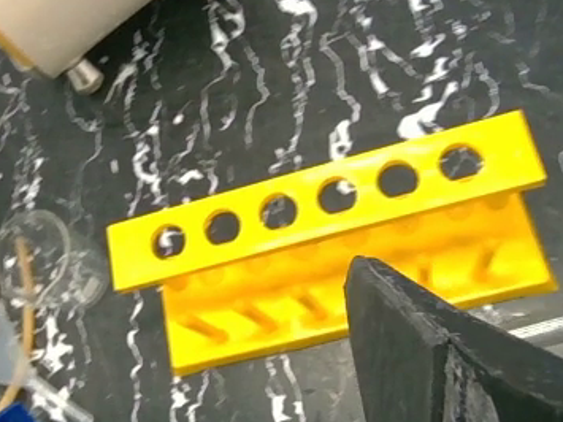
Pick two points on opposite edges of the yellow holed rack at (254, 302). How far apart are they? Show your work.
Physical span ≈ 22.9 cm
Edge pixels: (162, 293), (522, 203)
Apparent span = sqrt((522 - 162)^2 + (293 - 203)^2) = 371 px
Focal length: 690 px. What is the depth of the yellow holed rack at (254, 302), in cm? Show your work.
Distance = focal length * physical span / apparent span = 690 * 22.9 / 371 = 42.6 cm
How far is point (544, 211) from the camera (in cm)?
40.9
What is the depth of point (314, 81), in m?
0.488
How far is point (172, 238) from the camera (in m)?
0.428
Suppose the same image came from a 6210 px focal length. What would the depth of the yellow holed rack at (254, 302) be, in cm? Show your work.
Distance = focal length * physical span / apparent span = 6210 * 22.9 / 371 = 383.3 cm
